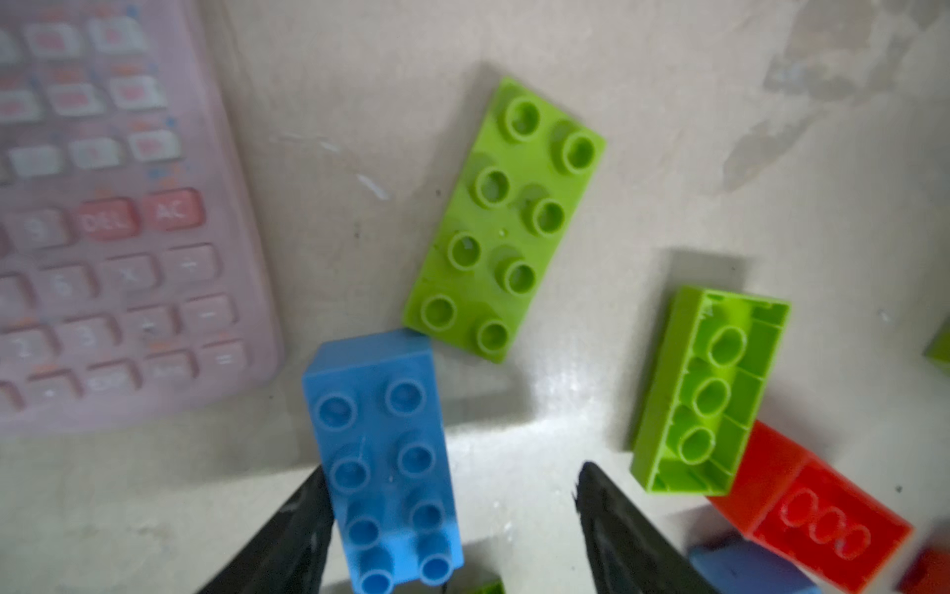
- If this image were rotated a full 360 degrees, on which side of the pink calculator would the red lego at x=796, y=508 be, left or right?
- right
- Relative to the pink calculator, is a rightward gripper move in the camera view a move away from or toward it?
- away from
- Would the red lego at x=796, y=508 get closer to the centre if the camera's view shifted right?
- yes
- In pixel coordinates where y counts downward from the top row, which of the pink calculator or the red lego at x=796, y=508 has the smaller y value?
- the pink calculator
